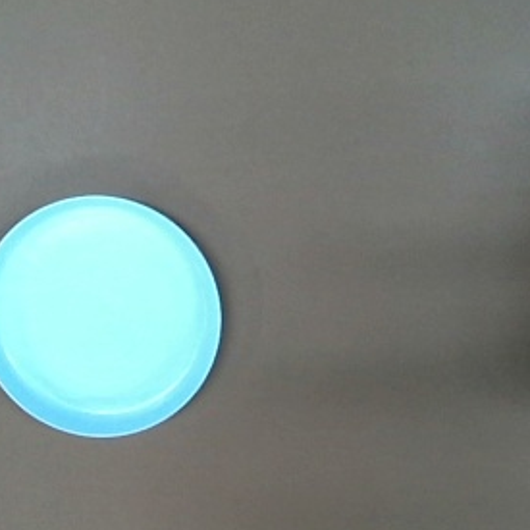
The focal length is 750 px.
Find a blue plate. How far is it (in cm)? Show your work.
Pixel: (99, 301)
Edge pixels: (99, 197), (99, 436)
Span in pixels = 436 - 197 = 239 px
True span: about 18.5 cm
Distance = focal length * true span / span in pixels = 750 * 18.5 / 239 = 58.1 cm
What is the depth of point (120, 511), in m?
0.62
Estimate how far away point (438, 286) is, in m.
0.57
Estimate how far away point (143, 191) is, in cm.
56.6
